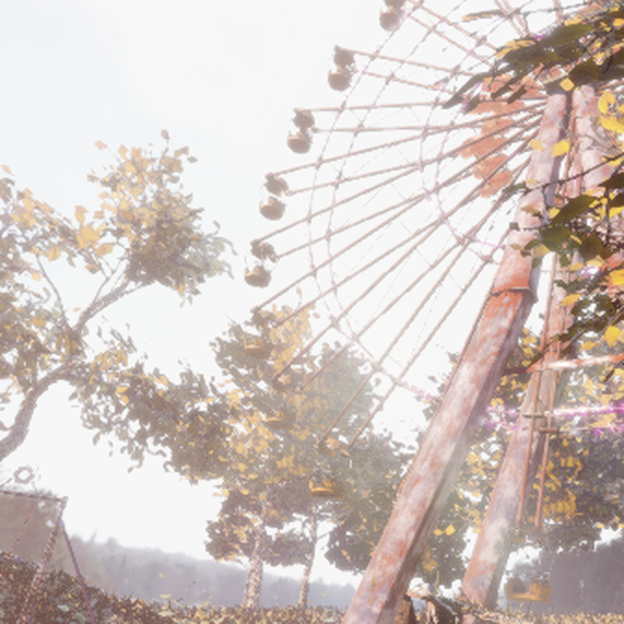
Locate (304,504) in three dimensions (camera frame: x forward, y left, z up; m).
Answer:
(57.80, 0.36, -19.38)

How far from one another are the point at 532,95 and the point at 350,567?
42.5 metres

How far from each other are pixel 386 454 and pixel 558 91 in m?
45.5

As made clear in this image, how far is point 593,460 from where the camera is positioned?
31738mm

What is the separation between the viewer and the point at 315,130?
149ft

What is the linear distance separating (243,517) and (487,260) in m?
40.9

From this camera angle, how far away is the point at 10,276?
42602mm

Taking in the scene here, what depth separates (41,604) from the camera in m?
32.8

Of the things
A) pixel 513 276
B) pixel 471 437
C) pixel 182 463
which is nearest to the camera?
pixel 471 437

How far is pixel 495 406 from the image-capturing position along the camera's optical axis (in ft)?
112

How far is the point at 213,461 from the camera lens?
56.0m

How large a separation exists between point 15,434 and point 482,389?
106 ft

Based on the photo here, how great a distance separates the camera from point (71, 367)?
42.0 m

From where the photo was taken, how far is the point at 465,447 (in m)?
21.2

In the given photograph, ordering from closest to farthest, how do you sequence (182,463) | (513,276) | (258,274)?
(513,276) → (258,274) → (182,463)

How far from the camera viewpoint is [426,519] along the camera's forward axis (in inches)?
792

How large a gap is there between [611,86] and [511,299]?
42.7 ft

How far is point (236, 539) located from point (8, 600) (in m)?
27.1

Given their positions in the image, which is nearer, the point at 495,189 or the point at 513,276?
the point at 513,276

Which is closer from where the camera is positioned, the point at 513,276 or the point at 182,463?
the point at 513,276

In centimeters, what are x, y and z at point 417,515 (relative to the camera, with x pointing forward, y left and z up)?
(2003, -383, -729)

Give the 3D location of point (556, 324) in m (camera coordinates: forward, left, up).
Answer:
(26.98, -11.81, -0.71)
